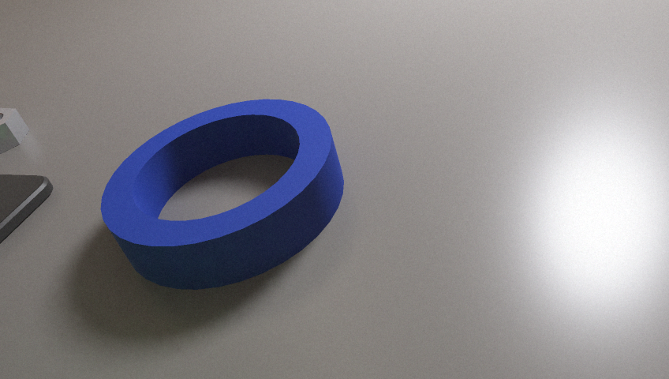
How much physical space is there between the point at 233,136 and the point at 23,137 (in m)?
0.178

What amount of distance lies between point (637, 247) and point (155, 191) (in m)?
0.203

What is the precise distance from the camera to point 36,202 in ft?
0.989

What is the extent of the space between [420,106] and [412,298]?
126mm

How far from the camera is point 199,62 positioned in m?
0.410

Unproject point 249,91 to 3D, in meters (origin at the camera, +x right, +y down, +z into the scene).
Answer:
(-0.052, -0.061, 0.354)

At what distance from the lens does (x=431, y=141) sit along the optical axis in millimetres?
267

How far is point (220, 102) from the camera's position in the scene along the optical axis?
35.2 centimetres

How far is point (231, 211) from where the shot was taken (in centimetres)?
22.0

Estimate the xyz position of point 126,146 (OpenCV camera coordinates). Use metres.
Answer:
(-0.122, -0.025, 0.335)

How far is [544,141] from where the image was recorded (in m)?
0.247

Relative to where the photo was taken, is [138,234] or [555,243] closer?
[555,243]

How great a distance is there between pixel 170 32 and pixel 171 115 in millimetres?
154

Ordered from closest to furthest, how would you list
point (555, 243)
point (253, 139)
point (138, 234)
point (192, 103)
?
point (555, 243), point (138, 234), point (253, 139), point (192, 103)

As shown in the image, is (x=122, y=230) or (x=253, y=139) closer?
(x=122, y=230)

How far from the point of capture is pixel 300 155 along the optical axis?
0.239 meters

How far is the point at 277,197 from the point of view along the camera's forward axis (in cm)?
22.0

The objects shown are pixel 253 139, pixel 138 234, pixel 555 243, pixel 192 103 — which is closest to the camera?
pixel 555 243

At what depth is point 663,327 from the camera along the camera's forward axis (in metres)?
0.167

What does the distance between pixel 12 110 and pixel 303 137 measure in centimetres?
23.6

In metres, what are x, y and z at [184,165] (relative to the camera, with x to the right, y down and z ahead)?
(-0.075, -0.012, 0.285)

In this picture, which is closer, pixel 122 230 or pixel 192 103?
pixel 122 230
